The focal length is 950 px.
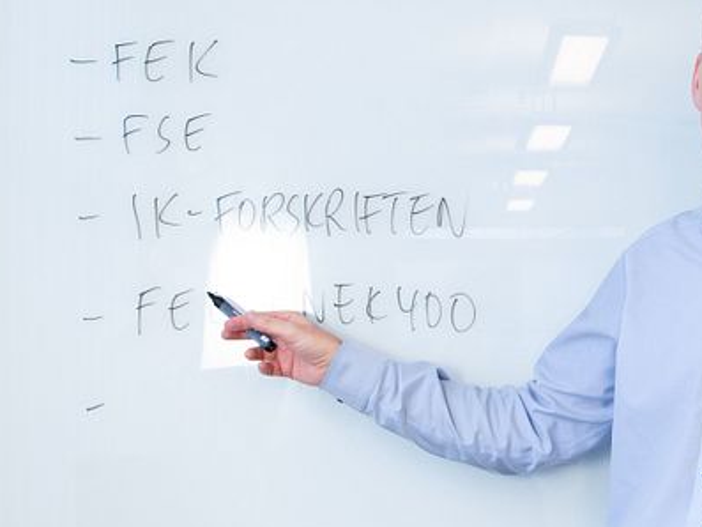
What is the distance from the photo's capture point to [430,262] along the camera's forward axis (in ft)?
5.08

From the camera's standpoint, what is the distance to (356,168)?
1.56 meters

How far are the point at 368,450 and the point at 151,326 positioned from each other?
0.40 meters

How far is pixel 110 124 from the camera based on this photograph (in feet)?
5.21

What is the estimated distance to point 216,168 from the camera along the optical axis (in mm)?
1572

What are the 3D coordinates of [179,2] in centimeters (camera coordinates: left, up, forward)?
(27, 42, 159)

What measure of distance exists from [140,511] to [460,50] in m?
0.91

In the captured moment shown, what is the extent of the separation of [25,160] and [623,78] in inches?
38.6

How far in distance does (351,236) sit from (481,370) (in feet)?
1.00

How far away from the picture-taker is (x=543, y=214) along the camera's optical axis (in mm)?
1541

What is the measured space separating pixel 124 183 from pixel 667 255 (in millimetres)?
863

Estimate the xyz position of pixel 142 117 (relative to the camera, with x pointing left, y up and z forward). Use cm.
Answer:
(34, 24, 159)

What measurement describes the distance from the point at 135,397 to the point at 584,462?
0.74m

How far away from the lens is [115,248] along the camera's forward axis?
1582 mm

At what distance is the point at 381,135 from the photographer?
5.12 feet

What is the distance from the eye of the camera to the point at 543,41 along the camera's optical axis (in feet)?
5.07

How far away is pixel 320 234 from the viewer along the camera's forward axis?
156cm

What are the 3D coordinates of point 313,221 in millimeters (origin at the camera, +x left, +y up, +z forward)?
(59, 67, 1558)
